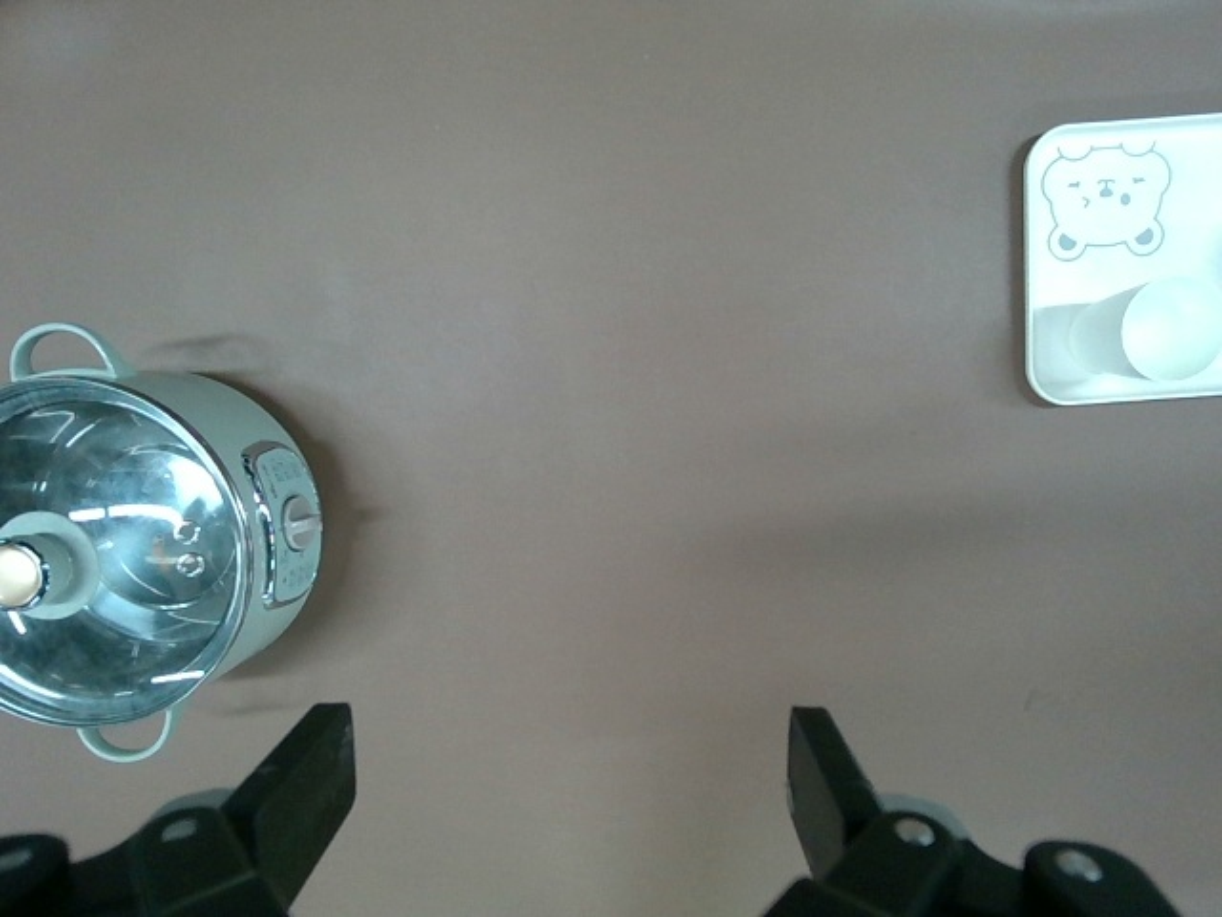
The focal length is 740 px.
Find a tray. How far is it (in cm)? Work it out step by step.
Position in the image: (1043, 268)
Edge pixels: (1121, 121), (1121, 402)
Size in the image = 402 - 121 = 281 px
Real size ≈ 22.4 cm
Depth = focal length · real size / size in the image = 740 · 22.4 / 281 = 59.0 cm
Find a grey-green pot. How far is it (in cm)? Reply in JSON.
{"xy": [136, 553], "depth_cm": 54.5}
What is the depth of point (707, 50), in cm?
58.6
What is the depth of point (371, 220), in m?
0.60
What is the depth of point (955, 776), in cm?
64.8
